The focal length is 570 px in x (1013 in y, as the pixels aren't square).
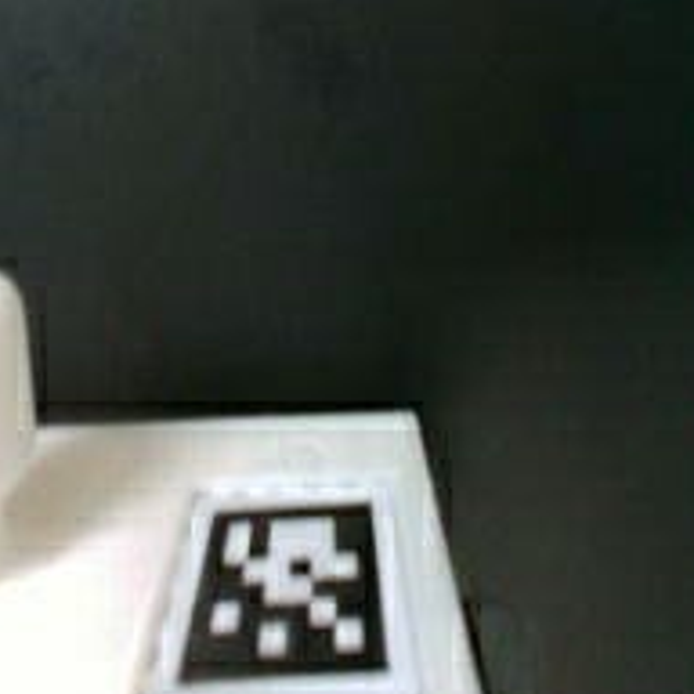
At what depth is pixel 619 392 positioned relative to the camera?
0.341 feet

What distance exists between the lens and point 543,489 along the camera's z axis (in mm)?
106

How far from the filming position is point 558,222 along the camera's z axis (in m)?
0.098

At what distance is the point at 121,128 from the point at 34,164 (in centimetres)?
1.4

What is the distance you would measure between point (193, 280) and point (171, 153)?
12 mm

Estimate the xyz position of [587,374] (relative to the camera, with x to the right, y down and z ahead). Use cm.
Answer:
(4.3, 0.3, 10.3)

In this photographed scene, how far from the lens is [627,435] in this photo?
0.346ft

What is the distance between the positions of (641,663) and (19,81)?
0.126 meters

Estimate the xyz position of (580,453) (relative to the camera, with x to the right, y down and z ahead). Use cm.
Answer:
(4.3, 1.1, 10.5)

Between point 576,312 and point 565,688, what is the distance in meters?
0.043

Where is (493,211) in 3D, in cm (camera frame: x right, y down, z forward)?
(2.5, -1.3, 9.7)

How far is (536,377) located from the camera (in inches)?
4.04

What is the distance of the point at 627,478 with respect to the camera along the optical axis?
0.350 feet

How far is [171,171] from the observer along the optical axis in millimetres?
93

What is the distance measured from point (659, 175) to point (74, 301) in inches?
3.94

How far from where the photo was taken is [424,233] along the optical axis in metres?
0.097

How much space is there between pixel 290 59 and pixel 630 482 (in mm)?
75

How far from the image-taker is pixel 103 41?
0.294 ft
